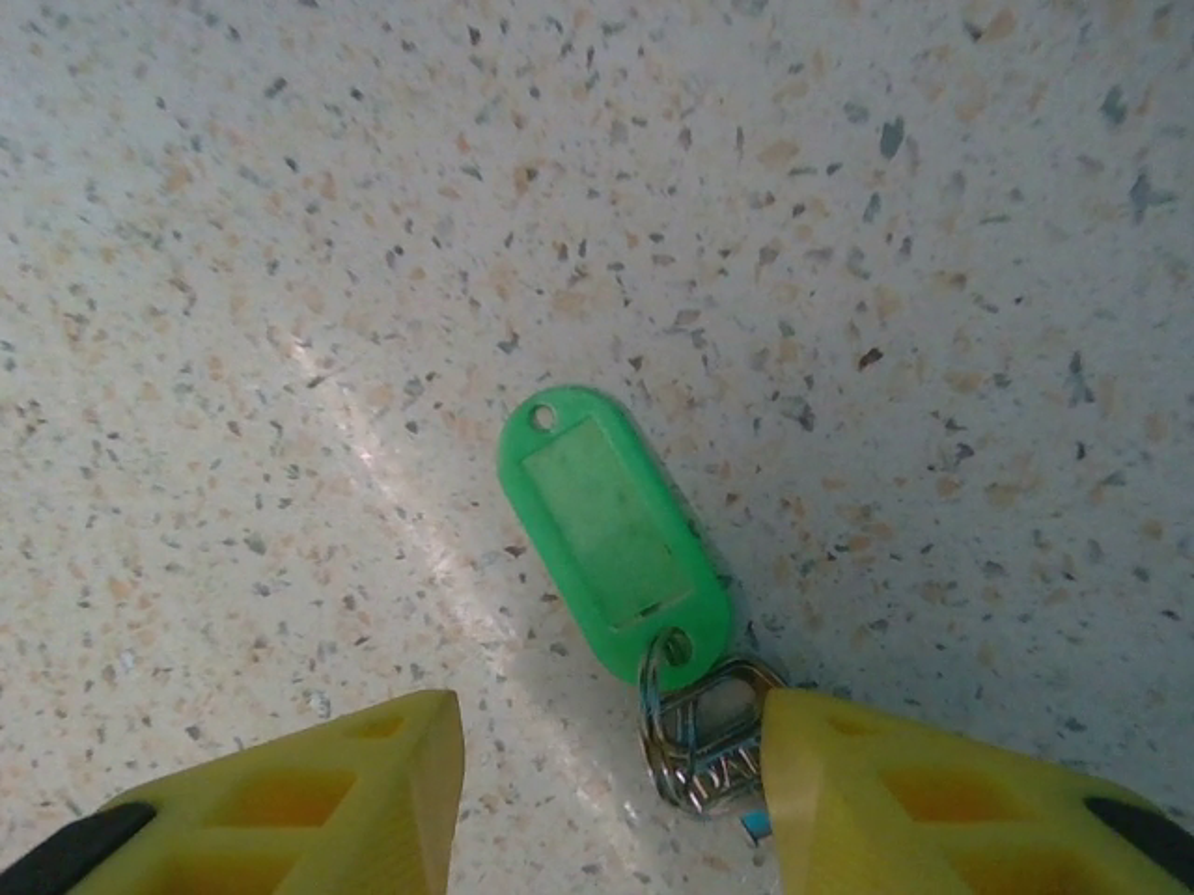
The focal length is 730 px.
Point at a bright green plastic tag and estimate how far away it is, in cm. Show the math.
Location: (627, 564)
Edges: (535, 396), (692, 681)
Apparent span = √((692 − 535)² + (681 − 396)²) = 325 px
Real span ≈ 4.9 cm
Depth = focal length × real span / apparent span = 730 × 4.9 / 325 = 11.0 cm
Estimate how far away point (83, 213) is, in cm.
13.1
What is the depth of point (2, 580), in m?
0.143
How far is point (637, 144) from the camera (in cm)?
10.6
